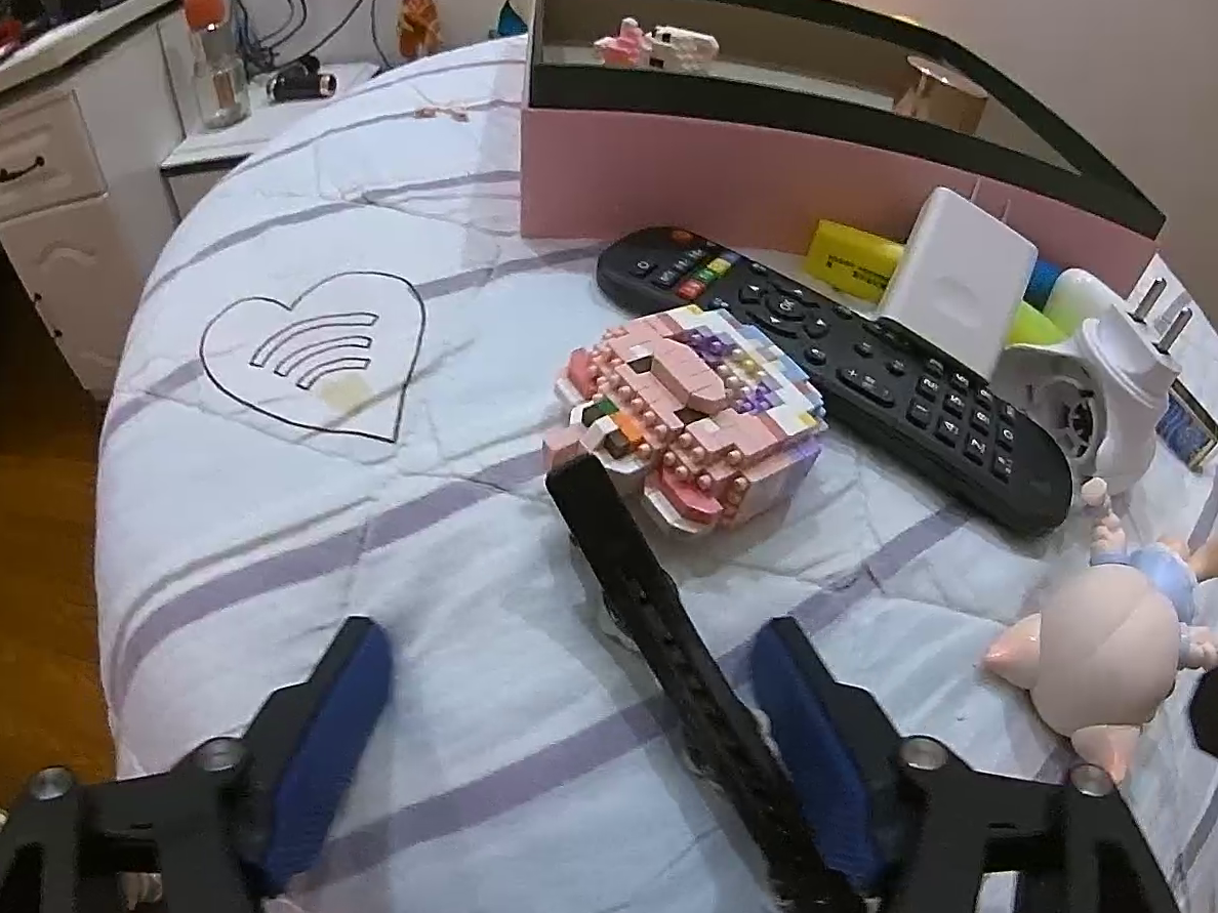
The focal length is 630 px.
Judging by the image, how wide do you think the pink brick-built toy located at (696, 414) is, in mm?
~58 mm.
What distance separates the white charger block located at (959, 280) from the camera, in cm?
~15.4 cm.
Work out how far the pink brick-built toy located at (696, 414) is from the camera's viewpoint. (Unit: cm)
~12.6 cm.
